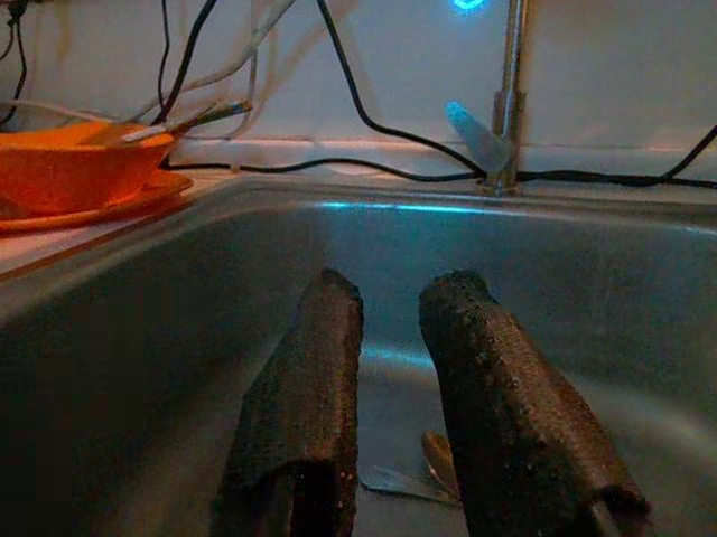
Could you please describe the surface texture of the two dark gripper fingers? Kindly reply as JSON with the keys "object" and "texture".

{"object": "gripper fingers", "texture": "bumpy"}

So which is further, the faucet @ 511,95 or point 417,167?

Point 417,167.

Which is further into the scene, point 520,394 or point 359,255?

Point 359,255.

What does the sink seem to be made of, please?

Metal, likely stainless steel

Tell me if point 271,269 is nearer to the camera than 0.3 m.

No.

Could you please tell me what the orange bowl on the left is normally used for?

Holding food or other items

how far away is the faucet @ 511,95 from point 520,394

0.383 m.

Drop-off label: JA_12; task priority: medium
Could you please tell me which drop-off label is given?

The drop-off label is JA_12.

